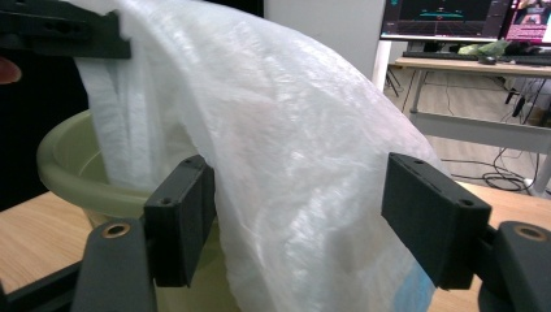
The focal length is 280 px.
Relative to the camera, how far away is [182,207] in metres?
0.07

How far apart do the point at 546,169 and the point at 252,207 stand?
2.12m

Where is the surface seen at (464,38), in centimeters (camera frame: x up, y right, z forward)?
(64.1, 103.9, 153.4)

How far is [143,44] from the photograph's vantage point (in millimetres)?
136

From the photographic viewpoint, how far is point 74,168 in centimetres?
18.3

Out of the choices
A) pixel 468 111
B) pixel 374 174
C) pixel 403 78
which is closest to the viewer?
pixel 374 174

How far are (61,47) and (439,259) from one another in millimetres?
182

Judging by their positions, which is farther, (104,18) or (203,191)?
(104,18)

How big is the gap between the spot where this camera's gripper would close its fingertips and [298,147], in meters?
0.02

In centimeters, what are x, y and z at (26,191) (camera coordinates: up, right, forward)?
(-12.9, -88.3, 99.8)

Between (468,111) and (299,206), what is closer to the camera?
(299,206)

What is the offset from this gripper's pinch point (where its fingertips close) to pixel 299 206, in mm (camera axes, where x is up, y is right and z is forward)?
(-15, 2, 9)

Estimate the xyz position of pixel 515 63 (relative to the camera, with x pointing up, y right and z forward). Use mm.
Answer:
(426, 1110, 1295)

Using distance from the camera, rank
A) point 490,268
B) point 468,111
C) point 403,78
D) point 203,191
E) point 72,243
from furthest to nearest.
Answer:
1. point 403,78
2. point 468,111
3. point 72,243
4. point 203,191
5. point 490,268

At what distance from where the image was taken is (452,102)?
3.52 m

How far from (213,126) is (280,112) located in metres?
0.03

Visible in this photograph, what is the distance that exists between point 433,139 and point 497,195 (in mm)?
2145

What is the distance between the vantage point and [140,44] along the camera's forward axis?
136 millimetres

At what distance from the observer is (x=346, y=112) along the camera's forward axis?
145 mm

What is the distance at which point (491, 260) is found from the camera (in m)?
0.06

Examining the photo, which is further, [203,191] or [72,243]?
[72,243]

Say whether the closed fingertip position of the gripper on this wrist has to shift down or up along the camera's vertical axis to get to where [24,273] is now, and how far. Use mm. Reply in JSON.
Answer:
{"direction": "down", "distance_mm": 126}

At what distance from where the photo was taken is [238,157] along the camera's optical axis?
0.12 m

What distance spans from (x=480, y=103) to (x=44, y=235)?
14.104ft

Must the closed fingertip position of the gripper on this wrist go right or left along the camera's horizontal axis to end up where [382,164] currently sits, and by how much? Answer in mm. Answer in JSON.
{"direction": "right", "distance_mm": 37}

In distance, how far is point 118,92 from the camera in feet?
0.48

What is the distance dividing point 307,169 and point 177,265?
73mm
